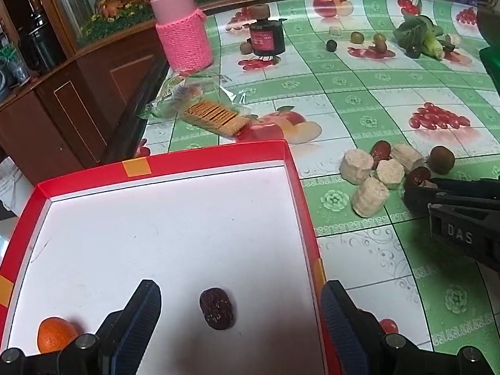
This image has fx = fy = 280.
> what is distance between the red-rimmed white tray at pixel (193,220) and the wrinkled dark date at pixel (216,306)
3.3in
> For a two-finger grasp, how wide is the wrinkled dark date at pixel (216,306)?
0.7in
> Which sits closer to the camera, the red-rimmed white tray or the wrinkled dark date at pixel (216,306), in this frame?
The wrinkled dark date
